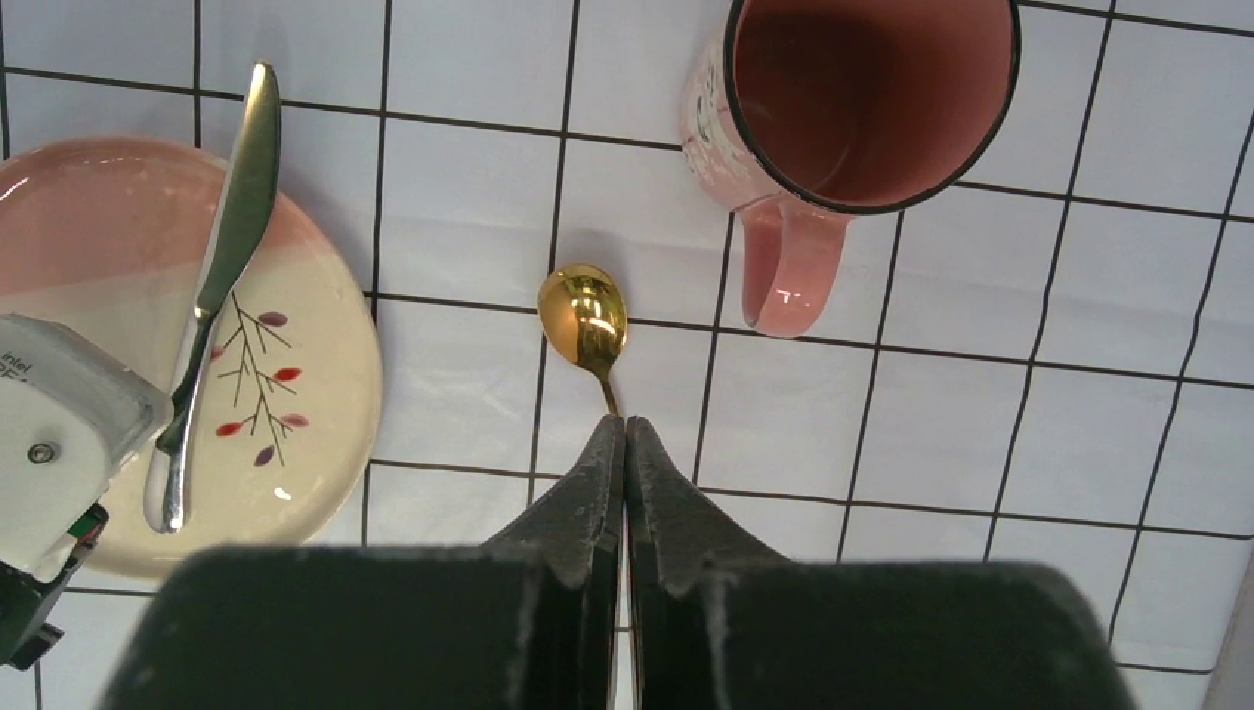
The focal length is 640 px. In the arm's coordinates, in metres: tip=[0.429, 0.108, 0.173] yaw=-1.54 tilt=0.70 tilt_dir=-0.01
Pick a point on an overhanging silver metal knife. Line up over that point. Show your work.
Overhanging silver metal knife: pixel (250, 188)
Spot straight below the gripper: (615, 332)
Offset right in the image ≈ -0.159 m
Offset up in the image ≈ 0.064 m
Image right, in the arm's axes = (cos(yaw), sin(yaw)) = (cos(-1.54), sin(-1.54)) = (0.031, -1.000)
Image up, in the arm's axes = (-sin(yaw), cos(yaw)) = (1.000, 0.031)
Move = offset right × image right + offset up × image up = -0.159 × (0.031, -1.000) + 0.064 × (1.000, 0.031) = (0.059, 0.161) m
New position = tip + move = (0.429, 0.108) + (0.059, 0.161) = (0.488, 0.269) m
Length of the move = √(0.059² + 0.161²) = 0.171 m
Lined up before moving (within 0.02 m)? 0.171 ≥ 0.02, so no
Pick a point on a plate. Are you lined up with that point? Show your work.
Plate: pixel (107, 198)
Spot straight below the gripper: (615, 332)
Offset right in the image ≈ -0.225 m
Offset up in the image ≈ 0.060 m
Image right, in the arm's axes = (cos(yaw), sin(yaw)) = (cos(-1.54), sin(-1.54)) = (0.031, -1.000)
Image up, in the arm's axes = (-sin(yaw), cos(yaw)) = (1.000, 0.031)
Move = offset right × image right + offset up × image up = -0.225 × (0.031, -1.000) + 0.060 × (1.000, 0.031) = (0.053, 0.227) m
New position = tip + move = (0.429, 0.108) + (0.053, 0.227) = (0.482, 0.335) m
Length of the move = √(0.053² + 0.227²) = 0.233 m
Lined up (within 0.02 m)? 0.233 ≥ 0.02, so no
